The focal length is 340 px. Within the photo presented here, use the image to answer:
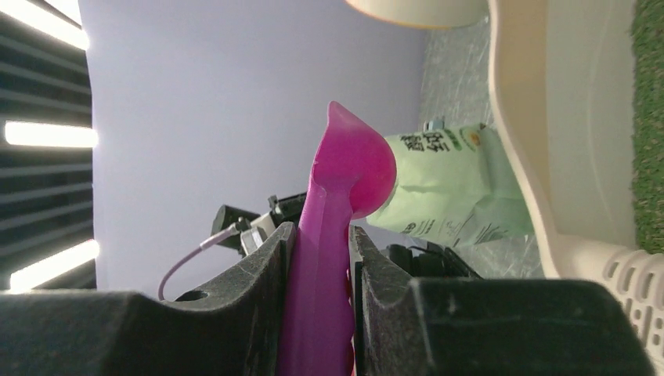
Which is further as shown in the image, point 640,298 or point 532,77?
point 532,77

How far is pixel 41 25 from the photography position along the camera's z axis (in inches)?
83.18

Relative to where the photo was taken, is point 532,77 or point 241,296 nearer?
point 241,296

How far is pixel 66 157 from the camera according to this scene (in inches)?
91.04

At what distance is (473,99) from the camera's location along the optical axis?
2.029ft

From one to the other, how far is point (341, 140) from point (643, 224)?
28.6 centimetres

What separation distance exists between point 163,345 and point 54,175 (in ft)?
9.50

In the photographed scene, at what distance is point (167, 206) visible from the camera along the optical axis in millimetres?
940

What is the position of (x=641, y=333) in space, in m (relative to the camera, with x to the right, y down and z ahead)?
(0.188, 0.091, 0.208)

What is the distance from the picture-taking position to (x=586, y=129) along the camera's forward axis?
1.015 ft

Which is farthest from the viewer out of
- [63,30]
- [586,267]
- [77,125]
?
[77,125]

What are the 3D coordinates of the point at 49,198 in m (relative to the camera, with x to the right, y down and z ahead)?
(-1.911, 0.081, 2.224)

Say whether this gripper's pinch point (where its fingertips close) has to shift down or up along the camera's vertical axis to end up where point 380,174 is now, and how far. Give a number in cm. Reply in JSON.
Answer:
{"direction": "up", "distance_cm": 2.5}

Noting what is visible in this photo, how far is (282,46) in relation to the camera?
88.2cm

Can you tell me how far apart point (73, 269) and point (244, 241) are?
261.1cm

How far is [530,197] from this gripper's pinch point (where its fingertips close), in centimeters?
21.3

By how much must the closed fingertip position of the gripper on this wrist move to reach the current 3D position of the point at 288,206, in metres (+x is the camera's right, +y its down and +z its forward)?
(-0.060, 0.008, 0.305)

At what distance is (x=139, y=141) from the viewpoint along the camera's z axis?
90.6 centimetres

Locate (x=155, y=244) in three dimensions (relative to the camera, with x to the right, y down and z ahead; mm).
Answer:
(-518, 165, 956)

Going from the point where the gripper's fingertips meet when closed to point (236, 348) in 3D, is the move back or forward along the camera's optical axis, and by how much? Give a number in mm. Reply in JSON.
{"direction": "back", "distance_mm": 90}

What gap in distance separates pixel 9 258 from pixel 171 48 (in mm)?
2060

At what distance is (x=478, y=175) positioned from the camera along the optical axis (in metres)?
0.36

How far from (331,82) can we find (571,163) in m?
0.69

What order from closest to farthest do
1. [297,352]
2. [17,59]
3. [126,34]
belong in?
[297,352] → [126,34] → [17,59]

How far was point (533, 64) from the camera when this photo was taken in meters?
0.30

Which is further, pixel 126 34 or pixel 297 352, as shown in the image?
pixel 126 34

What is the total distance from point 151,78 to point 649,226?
100.7 centimetres
